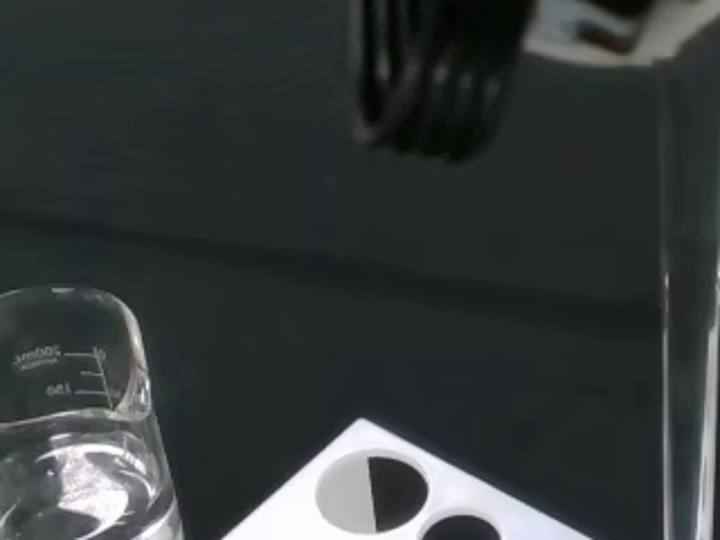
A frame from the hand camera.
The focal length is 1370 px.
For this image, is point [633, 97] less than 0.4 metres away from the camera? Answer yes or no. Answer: no
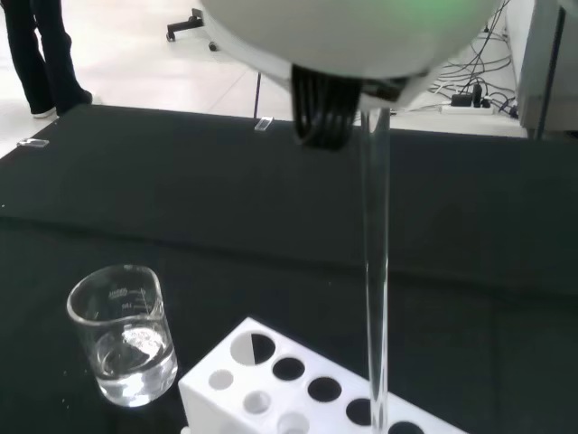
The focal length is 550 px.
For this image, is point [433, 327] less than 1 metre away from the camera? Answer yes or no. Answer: yes
